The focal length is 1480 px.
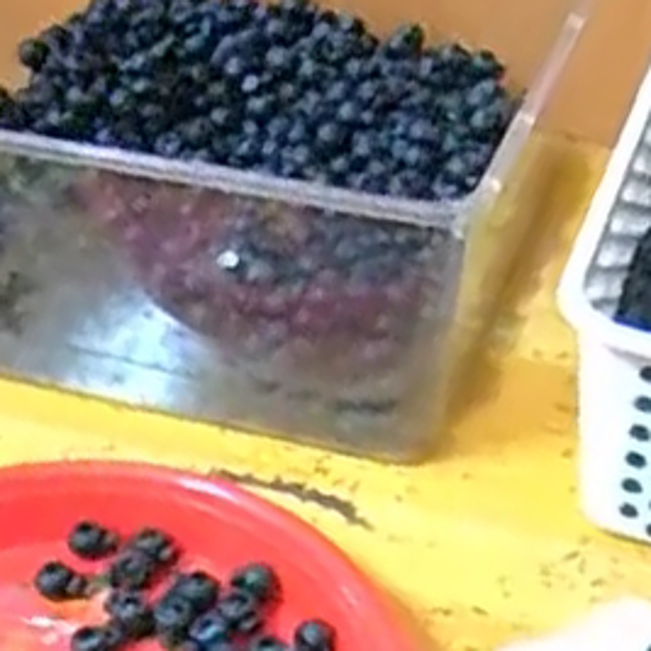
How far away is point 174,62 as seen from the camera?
77.0 cm

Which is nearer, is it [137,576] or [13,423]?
[137,576]

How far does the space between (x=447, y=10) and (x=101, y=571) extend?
0.368 m

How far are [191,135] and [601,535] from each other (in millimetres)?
297

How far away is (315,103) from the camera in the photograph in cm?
75.3

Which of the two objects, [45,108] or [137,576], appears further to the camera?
[45,108]

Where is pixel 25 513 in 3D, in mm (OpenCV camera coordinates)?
(-120, 75, 580)

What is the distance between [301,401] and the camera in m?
0.636

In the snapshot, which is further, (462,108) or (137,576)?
(462,108)

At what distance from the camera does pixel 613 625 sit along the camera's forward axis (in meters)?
0.519

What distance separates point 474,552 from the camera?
583 millimetres

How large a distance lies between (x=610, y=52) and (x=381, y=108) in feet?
0.378

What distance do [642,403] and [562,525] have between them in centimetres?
8.7

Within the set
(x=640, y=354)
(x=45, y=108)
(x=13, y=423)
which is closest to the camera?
(x=640, y=354)

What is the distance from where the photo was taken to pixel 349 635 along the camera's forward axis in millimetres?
537

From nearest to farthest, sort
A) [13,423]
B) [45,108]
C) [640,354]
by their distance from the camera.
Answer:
[640,354] → [13,423] → [45,108]

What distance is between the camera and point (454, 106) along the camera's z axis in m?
0.744

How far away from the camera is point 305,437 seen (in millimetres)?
637

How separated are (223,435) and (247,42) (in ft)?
0.789

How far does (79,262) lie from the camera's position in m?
0.713

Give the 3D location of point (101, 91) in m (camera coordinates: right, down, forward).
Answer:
(-0.113, -0.118, 0.754)

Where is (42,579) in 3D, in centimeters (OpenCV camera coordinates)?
(-10.9, 9.8, 56.0)

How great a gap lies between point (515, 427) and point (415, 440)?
52 mm
